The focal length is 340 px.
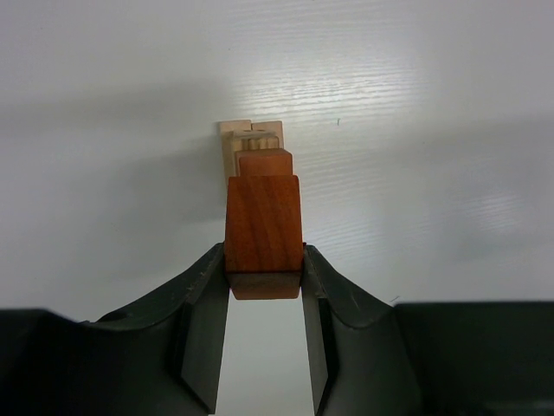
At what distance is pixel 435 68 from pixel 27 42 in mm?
320

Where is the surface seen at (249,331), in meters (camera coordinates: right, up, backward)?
(-0.030, -0.120, -0.331)

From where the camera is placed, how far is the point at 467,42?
0.947 ft

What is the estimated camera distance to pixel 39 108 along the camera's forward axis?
0.832 feet

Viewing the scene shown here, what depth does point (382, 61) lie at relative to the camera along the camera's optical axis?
0.282m

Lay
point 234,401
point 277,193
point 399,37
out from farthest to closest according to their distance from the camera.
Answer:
point 234,401 > point 399,37 > point 277,193

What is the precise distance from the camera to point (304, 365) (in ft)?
1.153

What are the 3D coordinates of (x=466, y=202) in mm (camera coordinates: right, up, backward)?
(182, 6, -329)

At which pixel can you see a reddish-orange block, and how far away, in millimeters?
(263, 227), 133 millimeters

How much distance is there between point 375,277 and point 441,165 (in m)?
0.125

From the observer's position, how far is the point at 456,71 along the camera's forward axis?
29.4cm

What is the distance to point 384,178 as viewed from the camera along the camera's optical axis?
1.017 ft

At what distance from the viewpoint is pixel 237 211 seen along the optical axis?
13.5cm

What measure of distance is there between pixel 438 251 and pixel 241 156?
24.8 cm

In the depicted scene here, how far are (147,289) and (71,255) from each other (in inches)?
2.73

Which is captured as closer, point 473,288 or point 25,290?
point 25,290

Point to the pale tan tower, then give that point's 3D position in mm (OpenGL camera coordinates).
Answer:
(250, 139), at (-19, 44, -213)

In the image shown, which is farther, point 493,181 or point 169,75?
point 493,181

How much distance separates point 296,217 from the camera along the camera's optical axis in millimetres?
135
